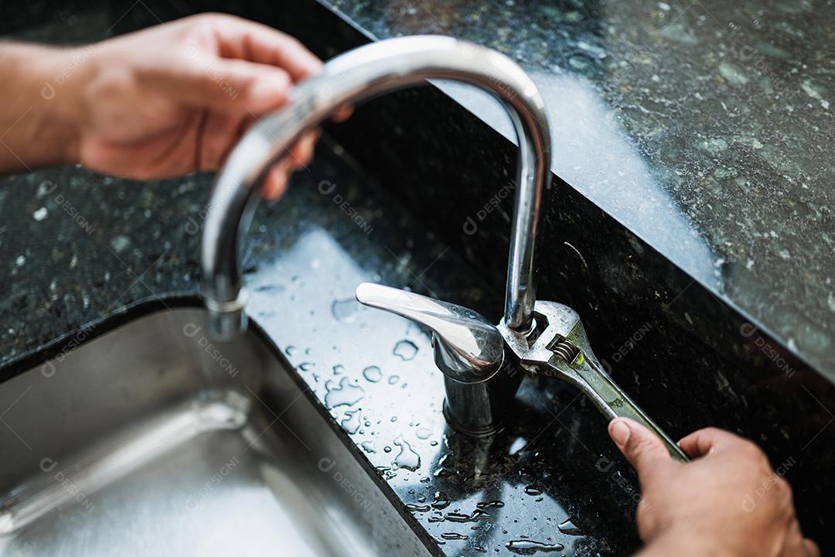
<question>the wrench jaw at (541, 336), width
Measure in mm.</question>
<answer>around 49 mm</answer>
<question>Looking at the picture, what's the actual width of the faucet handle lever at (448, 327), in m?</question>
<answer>around 0.039 m</answer>
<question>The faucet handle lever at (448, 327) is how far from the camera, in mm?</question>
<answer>around 711 mm</answer>
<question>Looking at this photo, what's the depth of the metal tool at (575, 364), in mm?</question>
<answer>around 732 mm</answer>
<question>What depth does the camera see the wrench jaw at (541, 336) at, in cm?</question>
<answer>around 74.4 cm</answer>
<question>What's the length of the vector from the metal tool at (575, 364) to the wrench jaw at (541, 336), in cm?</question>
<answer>around 2.9 cm</answer>
